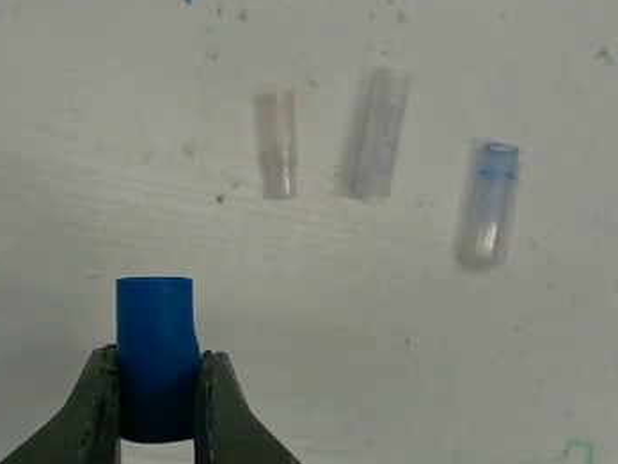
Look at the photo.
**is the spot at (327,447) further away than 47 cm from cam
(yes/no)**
No.

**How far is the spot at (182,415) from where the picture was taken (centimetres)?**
13.0 cm.

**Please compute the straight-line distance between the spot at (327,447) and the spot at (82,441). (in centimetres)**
14.2 cm.

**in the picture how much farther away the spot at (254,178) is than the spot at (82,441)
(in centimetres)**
12.3 cm.

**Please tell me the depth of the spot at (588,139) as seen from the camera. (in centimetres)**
27.0 cm.

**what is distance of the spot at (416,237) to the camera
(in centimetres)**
24.1 cm.

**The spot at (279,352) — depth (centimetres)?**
22.1 cm.

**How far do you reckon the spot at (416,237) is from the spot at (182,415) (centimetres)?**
13.1 cm.

